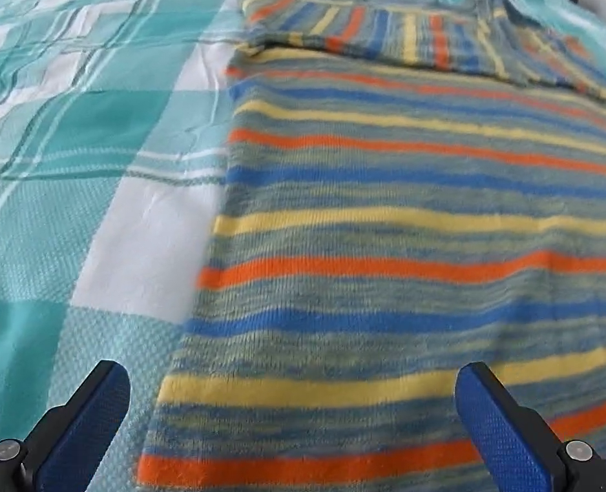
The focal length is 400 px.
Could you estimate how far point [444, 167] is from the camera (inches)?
7.8
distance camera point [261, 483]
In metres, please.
0.106
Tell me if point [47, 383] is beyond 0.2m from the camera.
No
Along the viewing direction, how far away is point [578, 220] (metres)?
0.183
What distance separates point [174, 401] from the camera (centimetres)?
11.8
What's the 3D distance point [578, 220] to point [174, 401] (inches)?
8.5
